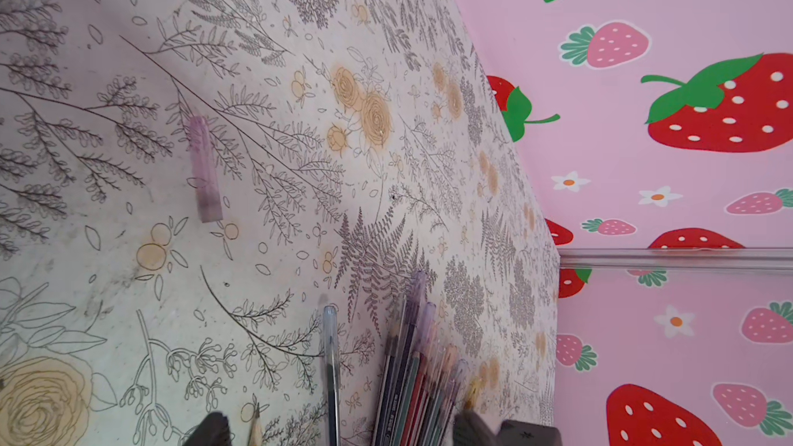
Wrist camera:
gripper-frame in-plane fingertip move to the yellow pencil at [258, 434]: left 2 inches, then down 4 inches
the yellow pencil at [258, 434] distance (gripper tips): 5 inches
